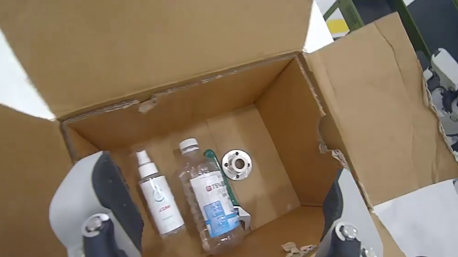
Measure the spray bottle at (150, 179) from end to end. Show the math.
True span: about 13.9 cm
Edges: (138, 150), (173, 233)
Span in the image = sqrt((173 - 138)^2 + (233 - 150)^2) = 90 px
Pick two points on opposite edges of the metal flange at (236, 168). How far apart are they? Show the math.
True span: about 5.7 cm
Edges: (235, 149), (238, 180)
Span in the image = sqrt((238 - 235)^2 + (180 - 149)^2) = 31 px
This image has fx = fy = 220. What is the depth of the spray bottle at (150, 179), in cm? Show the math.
Distance = focal length * true span / span in the image = 220 * 13.9 / 90 = 34.0 cm
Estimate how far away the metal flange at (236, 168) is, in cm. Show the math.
Distance = focal length * true span / span in the image = 220 * 5.7 / 31 = 40.5 cm
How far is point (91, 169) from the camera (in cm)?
8.8
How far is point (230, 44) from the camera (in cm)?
24.5
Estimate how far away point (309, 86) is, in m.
0.30
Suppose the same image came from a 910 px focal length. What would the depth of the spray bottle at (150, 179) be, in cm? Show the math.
Distance = focal length * true span / span in the image = 910 * 13.9 / 90 = 140.5 cm
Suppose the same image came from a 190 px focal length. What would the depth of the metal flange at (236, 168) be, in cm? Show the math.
Distance = focal length * true span / span in the image = 190 * 5.7 / 31 = 34.9 cm
